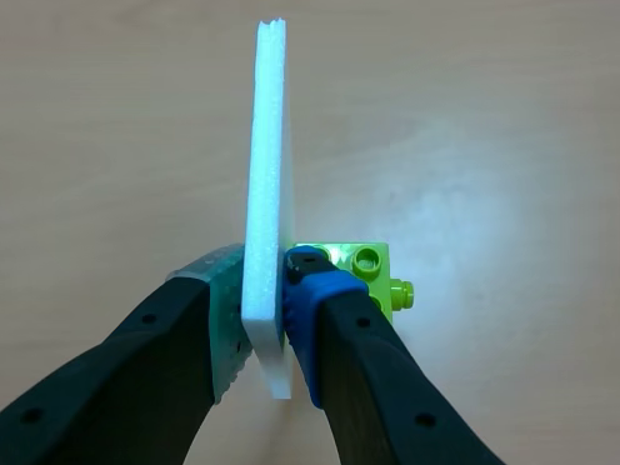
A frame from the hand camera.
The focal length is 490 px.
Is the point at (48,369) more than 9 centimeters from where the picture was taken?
yes
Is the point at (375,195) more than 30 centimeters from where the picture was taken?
no
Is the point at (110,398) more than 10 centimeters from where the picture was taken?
no
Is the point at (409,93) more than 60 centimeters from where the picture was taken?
no
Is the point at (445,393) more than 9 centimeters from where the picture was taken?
yes
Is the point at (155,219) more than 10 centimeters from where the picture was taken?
yes
